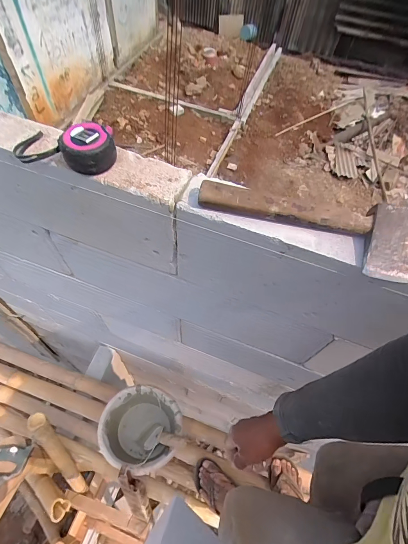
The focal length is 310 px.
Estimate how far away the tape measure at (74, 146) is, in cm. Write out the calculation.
Endpoints: (18, 143), (115, 162)
Physical size ≈ 13.6 cm
Apparent size = √((115 - 18)² + (162 - 143)²) = 99 px
Depth = focal length × physical size / apparent size = 310 × 13.6 / 99 = 42.6 cm
